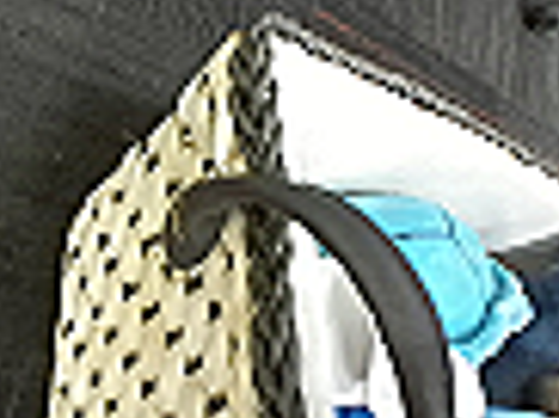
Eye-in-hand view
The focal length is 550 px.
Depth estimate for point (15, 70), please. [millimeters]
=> Around 432 millimeters.
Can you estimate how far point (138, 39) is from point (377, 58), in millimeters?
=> Around 308 millimeters.
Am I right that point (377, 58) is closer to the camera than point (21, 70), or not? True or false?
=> False.
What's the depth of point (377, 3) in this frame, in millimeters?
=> Around 695 millimeters.
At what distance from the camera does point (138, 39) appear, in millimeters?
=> Around 495 millimeters.
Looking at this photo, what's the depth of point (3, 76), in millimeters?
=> Around 426 millimeters.
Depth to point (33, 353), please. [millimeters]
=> Around 401 millimeters.
